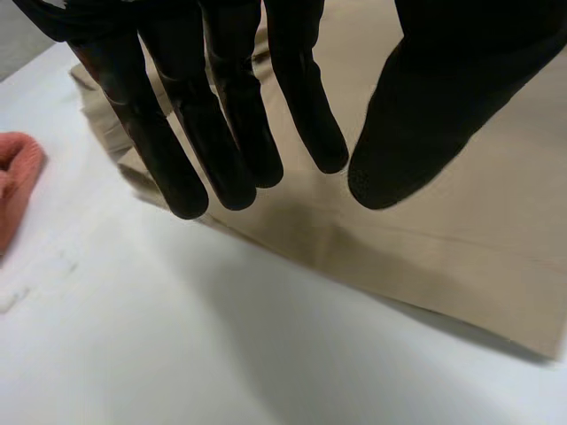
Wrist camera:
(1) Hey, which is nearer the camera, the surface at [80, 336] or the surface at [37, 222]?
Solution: the surface at [80, 336]
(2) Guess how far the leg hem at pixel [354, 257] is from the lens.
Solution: 0.199 m
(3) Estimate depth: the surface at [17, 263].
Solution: 0.272 m
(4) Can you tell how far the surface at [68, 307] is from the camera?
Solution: 0.234 m
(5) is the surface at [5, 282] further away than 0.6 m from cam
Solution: nope
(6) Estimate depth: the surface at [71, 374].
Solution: 0.205 m
